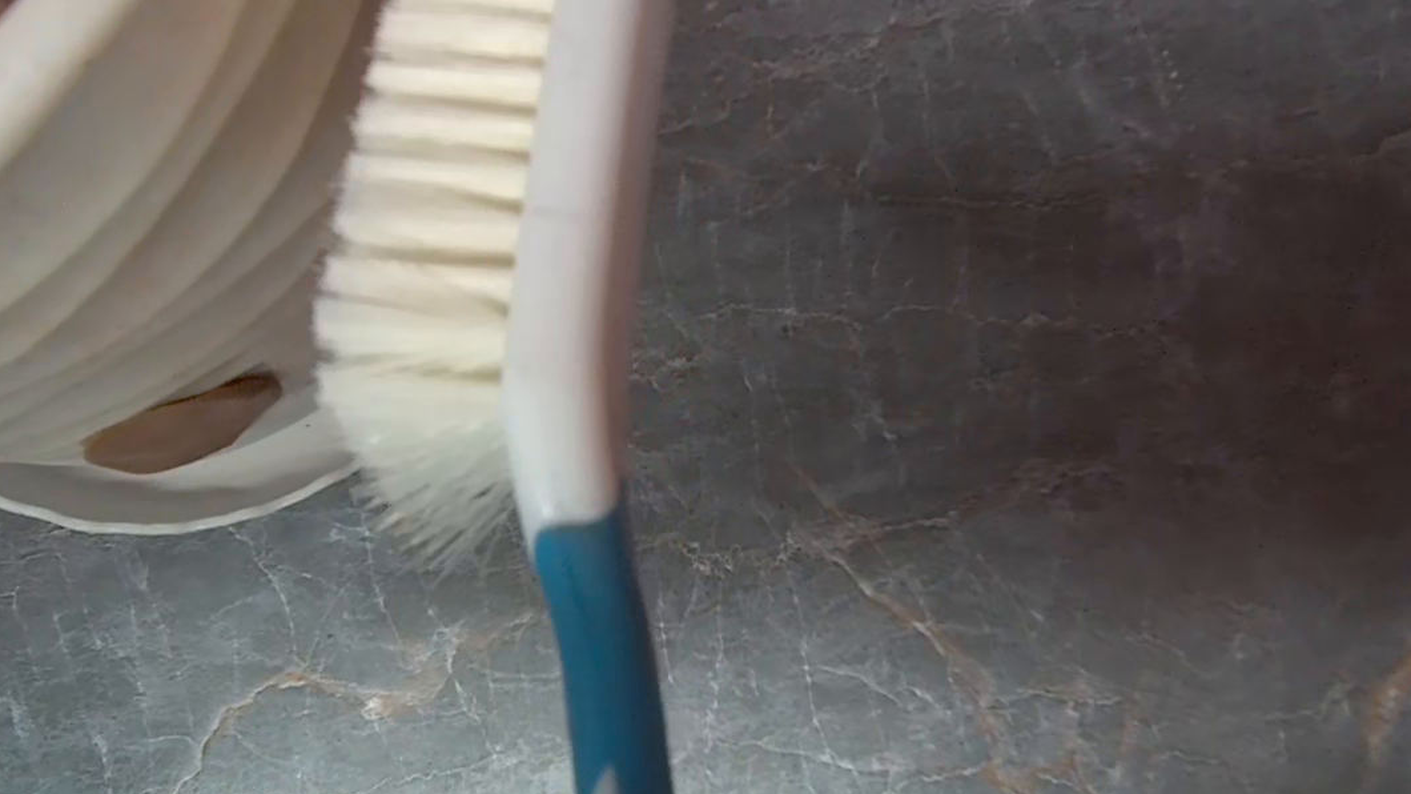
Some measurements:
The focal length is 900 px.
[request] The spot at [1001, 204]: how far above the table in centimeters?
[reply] 0 cm
